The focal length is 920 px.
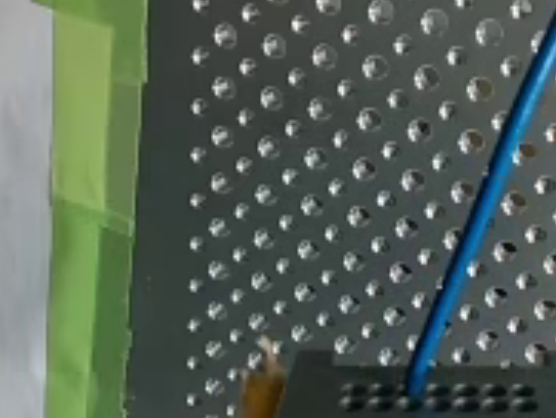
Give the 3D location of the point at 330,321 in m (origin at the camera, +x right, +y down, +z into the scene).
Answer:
(0.022, 0.048, 0.393)

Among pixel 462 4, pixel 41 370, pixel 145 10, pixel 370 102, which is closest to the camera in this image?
pixel 462 4

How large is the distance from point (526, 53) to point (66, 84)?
19.1 centimetres

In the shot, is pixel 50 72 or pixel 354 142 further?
pixel 50 72

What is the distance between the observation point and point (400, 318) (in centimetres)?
37.8

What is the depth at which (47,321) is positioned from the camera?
0.456 m

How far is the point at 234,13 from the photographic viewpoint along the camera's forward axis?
35.9 cm

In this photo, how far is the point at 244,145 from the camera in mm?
377

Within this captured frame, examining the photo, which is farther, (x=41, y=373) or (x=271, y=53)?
(x=41, y=373)

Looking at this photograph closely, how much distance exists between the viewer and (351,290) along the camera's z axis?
1.247 ft

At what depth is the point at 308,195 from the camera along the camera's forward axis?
14.69 inches

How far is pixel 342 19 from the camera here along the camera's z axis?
342 millimetres

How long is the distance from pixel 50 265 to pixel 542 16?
0.251 meters

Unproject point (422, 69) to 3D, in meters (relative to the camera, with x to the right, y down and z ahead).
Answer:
(0.052, -0.051, 0.336)

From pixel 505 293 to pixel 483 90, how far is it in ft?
0.270

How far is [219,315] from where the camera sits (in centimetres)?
41.6

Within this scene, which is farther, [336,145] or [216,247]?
[216,247]

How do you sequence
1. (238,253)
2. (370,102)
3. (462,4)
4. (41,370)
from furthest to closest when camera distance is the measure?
(41,370) > (238,253) > (370,102) > (462,4)

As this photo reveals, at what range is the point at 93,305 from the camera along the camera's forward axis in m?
0.440

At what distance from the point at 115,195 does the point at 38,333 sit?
94mm

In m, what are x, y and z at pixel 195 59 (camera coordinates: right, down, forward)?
(-0.031, -0.057, 0.374)

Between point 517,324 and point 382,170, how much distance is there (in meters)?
0.082
